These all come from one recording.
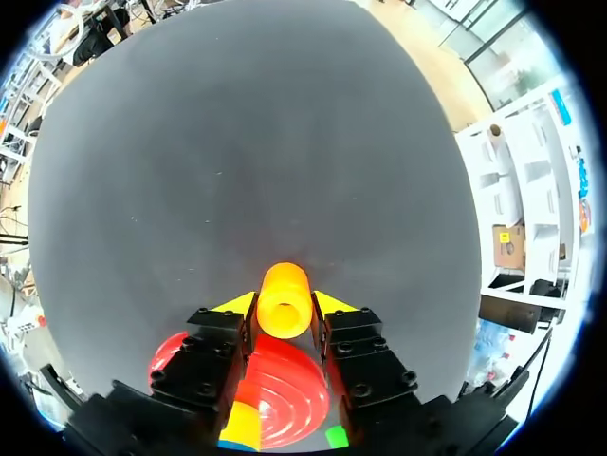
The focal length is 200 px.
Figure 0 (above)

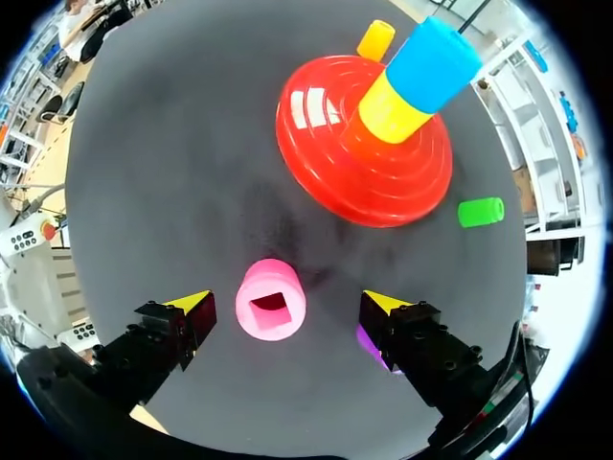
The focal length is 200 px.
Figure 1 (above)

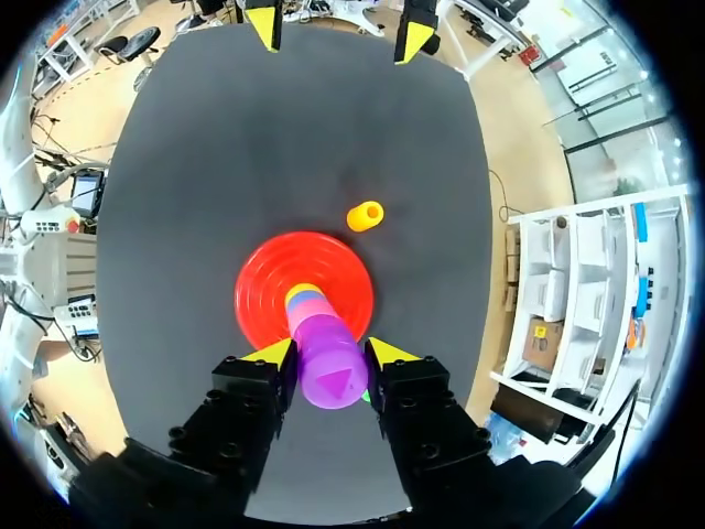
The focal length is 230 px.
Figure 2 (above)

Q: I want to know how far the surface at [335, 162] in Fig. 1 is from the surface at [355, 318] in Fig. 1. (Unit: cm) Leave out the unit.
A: 12.2
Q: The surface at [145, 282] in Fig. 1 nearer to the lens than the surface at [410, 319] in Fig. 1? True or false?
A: False.
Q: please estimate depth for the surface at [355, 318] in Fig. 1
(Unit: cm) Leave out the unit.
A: 14.7
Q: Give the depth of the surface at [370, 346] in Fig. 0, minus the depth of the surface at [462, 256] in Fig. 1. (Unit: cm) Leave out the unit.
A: -10.0
